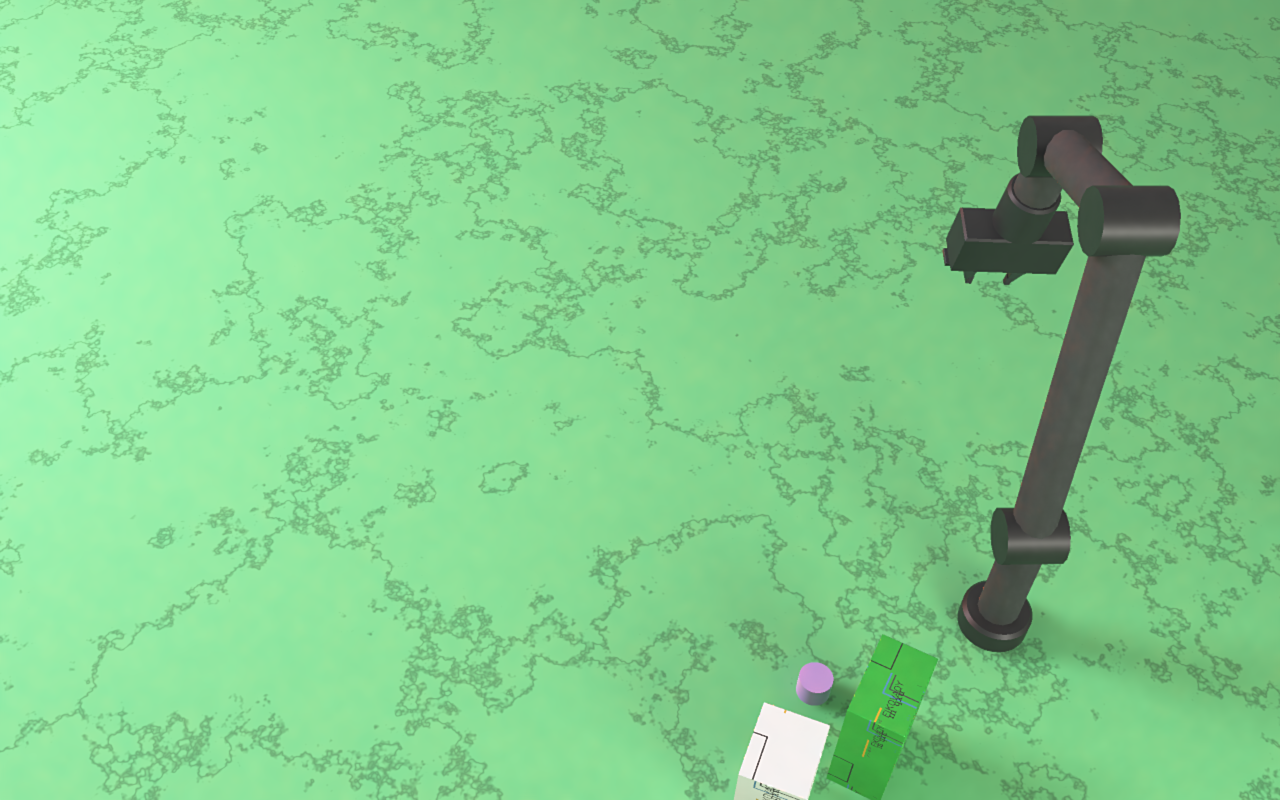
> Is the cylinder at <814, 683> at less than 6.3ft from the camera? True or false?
true
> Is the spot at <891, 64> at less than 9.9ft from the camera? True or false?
true
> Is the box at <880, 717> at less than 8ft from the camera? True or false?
true
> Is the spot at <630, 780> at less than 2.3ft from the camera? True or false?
false
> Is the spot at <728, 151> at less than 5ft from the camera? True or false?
false
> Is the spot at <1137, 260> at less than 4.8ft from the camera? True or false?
true
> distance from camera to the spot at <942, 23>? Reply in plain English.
The spot at <942, 23> sits about 7.5ft away.
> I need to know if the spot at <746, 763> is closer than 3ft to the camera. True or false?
false
